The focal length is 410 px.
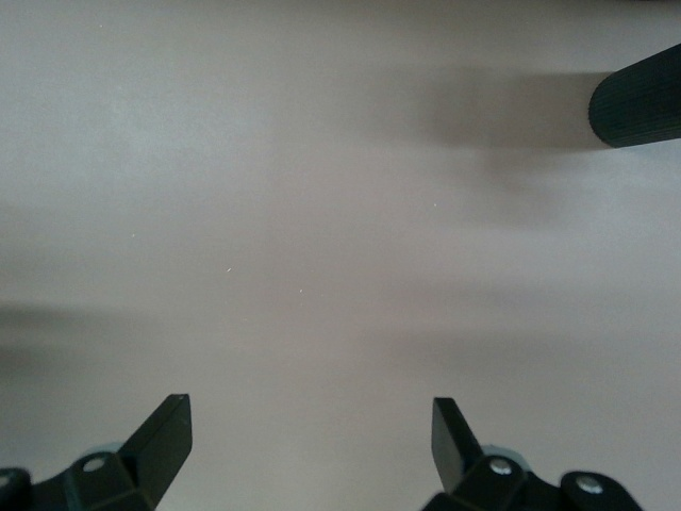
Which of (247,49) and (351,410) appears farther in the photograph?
(351,410)

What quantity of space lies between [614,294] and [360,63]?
1.521 ft

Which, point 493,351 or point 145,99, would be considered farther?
point 493,351

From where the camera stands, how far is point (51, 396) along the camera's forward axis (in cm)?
56.6

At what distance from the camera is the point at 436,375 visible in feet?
1.89

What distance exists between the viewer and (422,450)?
0.59 metres

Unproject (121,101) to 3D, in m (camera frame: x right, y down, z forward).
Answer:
(-0.276, -0.194, 0.509)

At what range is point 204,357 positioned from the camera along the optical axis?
56.3 cm

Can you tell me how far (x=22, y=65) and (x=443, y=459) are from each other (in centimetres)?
63.6

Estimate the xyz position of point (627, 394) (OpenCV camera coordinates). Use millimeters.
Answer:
(411, 198, 589)

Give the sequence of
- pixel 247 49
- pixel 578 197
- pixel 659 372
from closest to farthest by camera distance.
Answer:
pixel 247 49, pixel 578 197, pixel 659 372

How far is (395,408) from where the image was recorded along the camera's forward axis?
582mm

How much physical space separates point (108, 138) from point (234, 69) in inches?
7.19

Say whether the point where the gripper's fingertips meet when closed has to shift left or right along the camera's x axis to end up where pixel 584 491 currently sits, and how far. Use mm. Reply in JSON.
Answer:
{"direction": "right", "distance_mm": 66}

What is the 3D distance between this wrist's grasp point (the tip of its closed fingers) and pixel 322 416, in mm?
450

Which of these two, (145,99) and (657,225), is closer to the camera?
(145,99)

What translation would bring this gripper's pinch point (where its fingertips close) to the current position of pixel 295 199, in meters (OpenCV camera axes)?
(-0.051, -0.134, 0.370)

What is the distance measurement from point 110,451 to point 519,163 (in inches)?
21.41

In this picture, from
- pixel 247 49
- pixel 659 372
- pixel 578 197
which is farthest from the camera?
pixel 659 372

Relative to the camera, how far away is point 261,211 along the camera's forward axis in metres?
0.54

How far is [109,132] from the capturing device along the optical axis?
51.4 centimetres

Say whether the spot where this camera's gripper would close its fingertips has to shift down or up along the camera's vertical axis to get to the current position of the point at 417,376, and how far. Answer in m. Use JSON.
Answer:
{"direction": "down", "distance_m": 0.107}

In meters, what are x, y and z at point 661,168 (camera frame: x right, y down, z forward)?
(0.423, -0.118, 0.542)

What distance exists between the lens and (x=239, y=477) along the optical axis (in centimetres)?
59.3

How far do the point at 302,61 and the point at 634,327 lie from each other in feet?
1.90

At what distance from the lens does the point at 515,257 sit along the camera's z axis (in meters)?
0.55

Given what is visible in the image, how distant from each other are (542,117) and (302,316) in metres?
0.41
